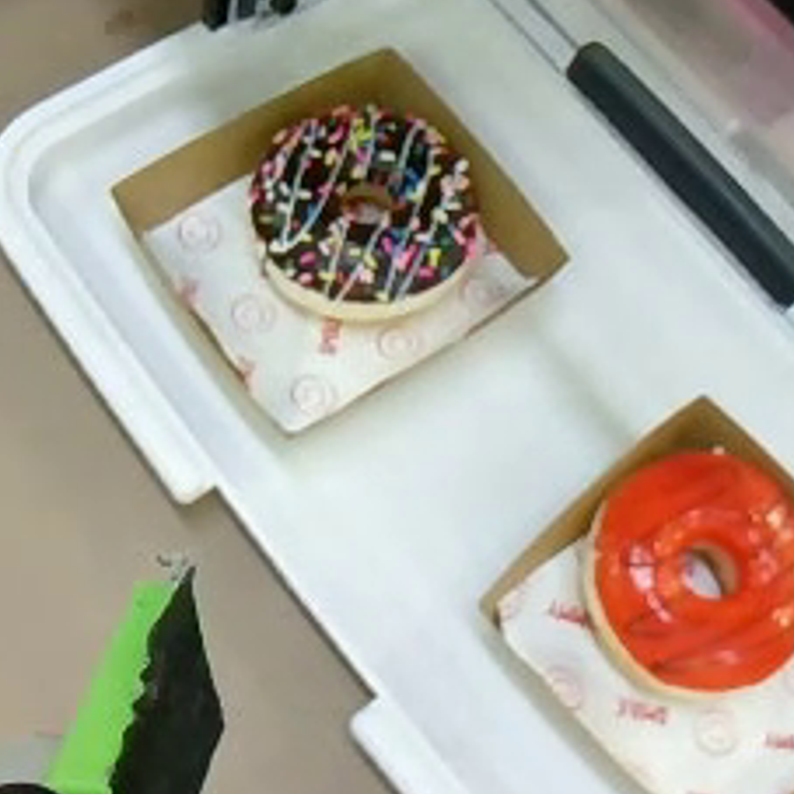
If the red donut located at 708,512 started tipping sideways toward the sprinkled donut located at 365,211, which side of the red donut located at 708,512, left or right as the camera sees it, would need a brace? Return JSON. Answer: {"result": "left"}
Suppose a fan blew on the red donut located at 708,512 from the side that faces the centre of the picture. Which way would it get pushed, left or right? Return JSON. Answer: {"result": "right"}
In standard image coordinates, where y grows downward, which of the sprinkled donut located at 365,211 or the red donut located at 708,512 has the larger y value? Return JSON. Answer: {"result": "the red donut"}
Turning the photo upside down by flipping it top to bottom, on which side would the cardboard tray located at 701,424 appear, right or left? Return JSON. Answer: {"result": "right"}
In a top-to-bottom list of what's in the photo, would the red donut located at 708,512 be placed ahead of the sprinkled donut located at 365,211? Return JSON. Answer: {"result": "no"}
